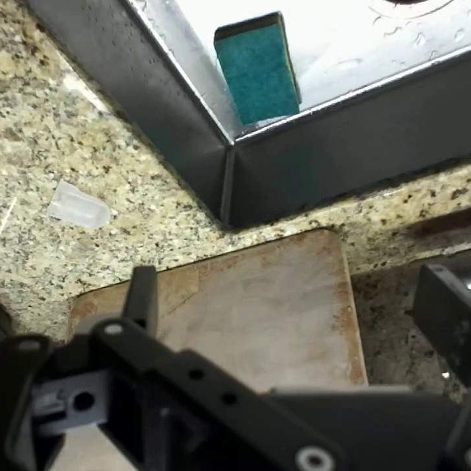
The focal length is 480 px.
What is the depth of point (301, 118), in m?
0.578
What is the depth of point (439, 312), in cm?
14.5
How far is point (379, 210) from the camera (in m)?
0.470
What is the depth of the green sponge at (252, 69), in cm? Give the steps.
Real size ≈ 7.1 cm
Edges: (224, 76), (290, 62)
Size in pixels = sqrt((290 - 224)^2 + (76 - 62)^2) = 67 px
Distance = focal length * real size / size in pixels = 480 * 7.1 / 67 = 50.9 cm
